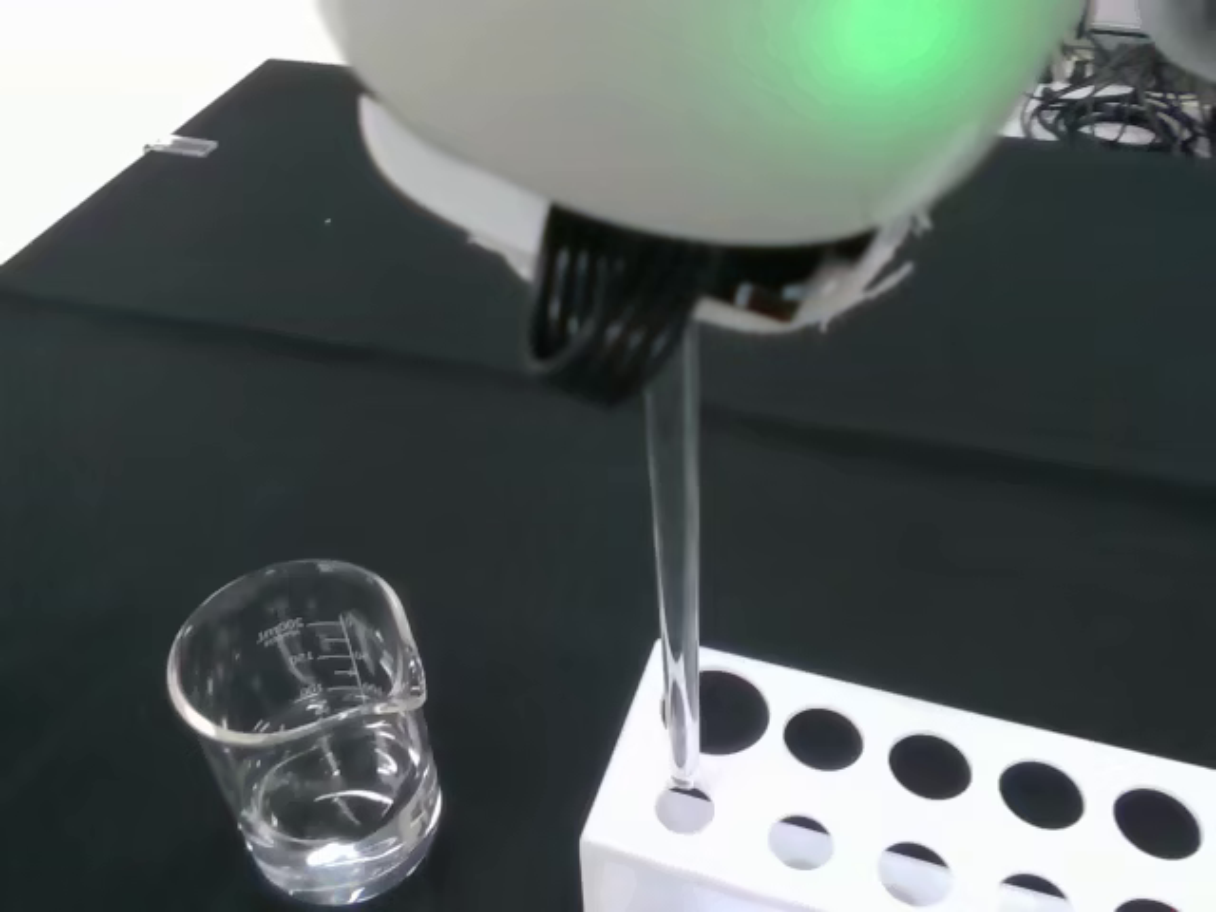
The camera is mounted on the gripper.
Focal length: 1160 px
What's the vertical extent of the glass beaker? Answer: 9.8 cm
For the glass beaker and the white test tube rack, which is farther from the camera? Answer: the glass beaker
